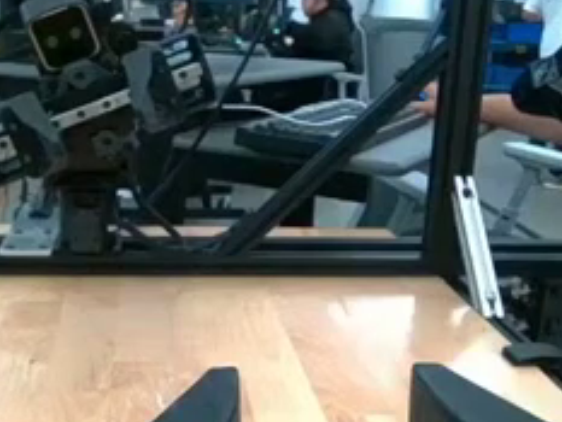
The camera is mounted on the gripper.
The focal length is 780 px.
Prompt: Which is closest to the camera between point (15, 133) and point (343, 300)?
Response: Point (15, 133).

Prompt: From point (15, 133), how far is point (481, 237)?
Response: 43.4 cm.

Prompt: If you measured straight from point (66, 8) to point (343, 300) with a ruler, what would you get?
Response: 35.4 cm.

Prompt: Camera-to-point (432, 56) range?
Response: 76.1 cm.

